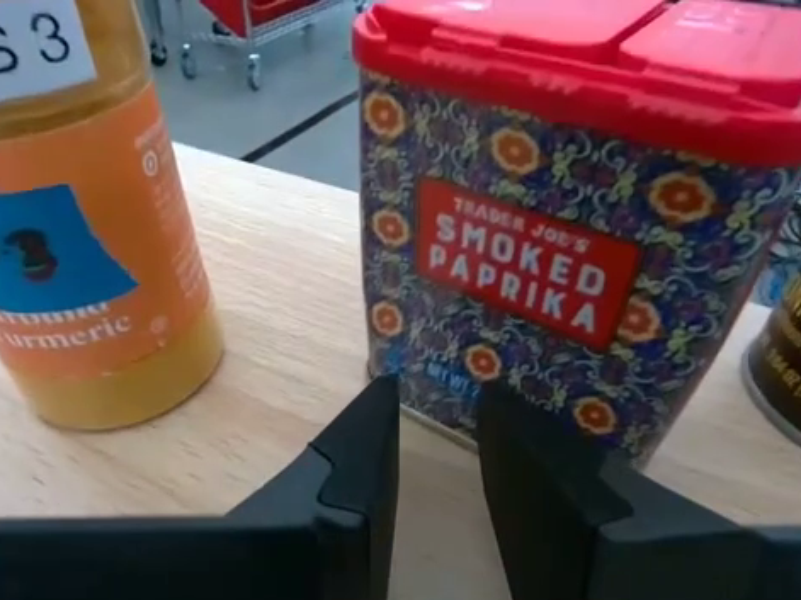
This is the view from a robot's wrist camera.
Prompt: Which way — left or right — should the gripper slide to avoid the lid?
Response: left

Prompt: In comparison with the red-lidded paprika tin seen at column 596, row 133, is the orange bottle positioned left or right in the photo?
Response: left

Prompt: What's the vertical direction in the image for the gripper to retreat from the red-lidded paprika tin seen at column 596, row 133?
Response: down

